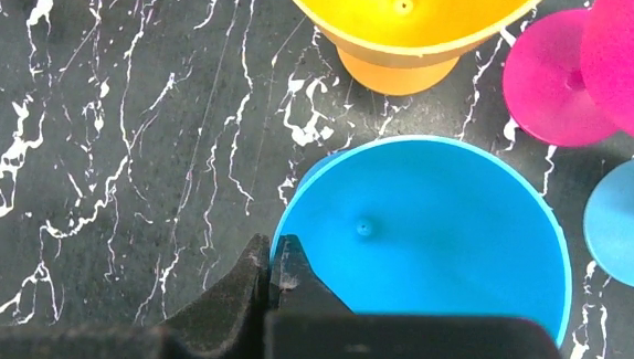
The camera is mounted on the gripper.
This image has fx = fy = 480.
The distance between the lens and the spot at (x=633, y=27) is 13 cm.
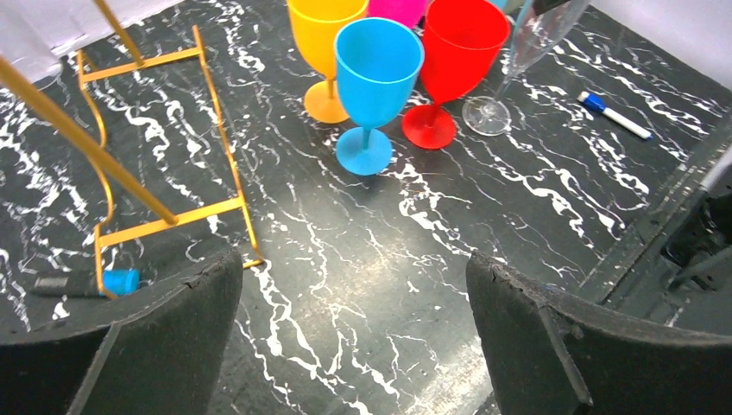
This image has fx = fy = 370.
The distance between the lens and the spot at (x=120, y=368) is 7 cm.
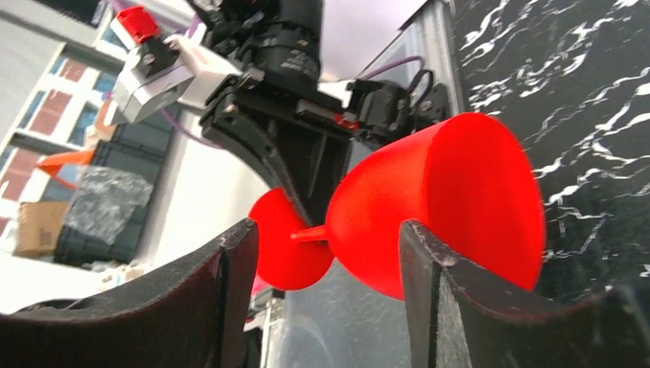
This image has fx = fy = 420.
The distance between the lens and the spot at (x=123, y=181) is 218 cm.
